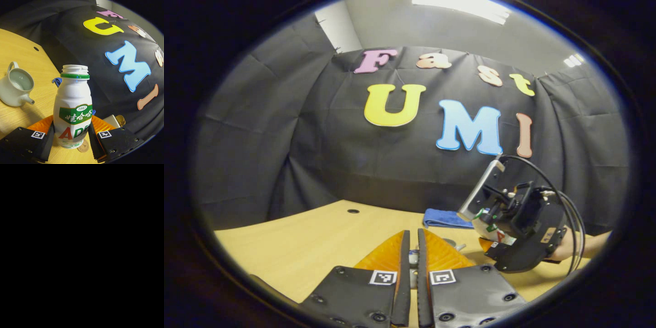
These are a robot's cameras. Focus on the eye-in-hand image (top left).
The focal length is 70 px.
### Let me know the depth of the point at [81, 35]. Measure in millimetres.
441mm.

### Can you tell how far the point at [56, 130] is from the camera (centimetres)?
8.6cm.

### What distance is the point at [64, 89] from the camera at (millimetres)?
81mm.

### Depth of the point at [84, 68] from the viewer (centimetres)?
8.4cm.

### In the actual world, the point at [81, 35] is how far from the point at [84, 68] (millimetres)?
513mm.

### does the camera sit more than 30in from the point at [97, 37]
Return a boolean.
False

